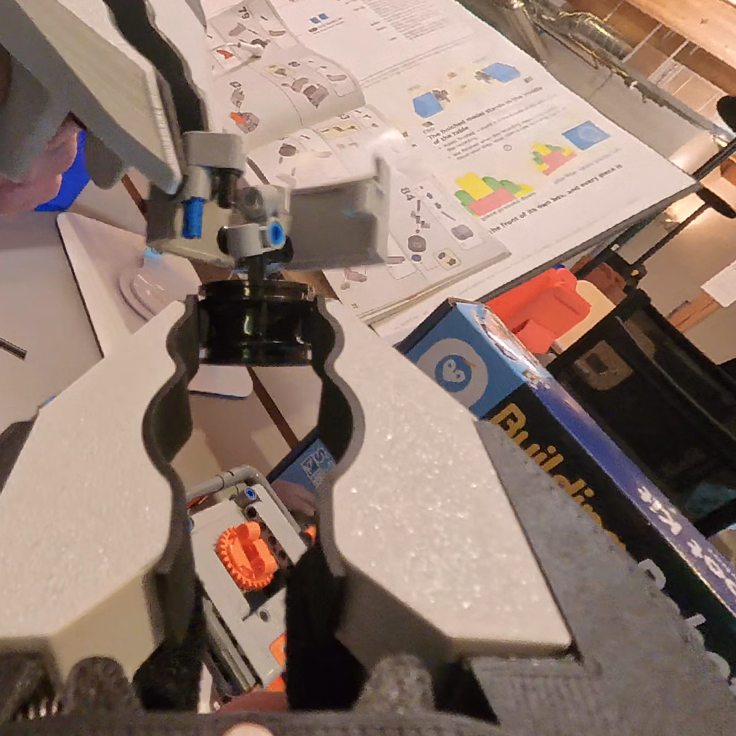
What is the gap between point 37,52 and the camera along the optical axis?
0.392 feet

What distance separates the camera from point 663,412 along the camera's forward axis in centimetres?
128.3

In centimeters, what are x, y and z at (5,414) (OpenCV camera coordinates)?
(-23.3, 3.0, 33.4)

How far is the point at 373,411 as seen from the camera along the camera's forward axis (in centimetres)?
9.7

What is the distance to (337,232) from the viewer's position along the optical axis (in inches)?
5.71

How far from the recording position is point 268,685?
214mm

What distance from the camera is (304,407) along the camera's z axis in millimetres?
625

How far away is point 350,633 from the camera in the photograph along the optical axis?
0.077 m

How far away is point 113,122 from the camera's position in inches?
4.76

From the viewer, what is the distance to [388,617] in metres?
0.070
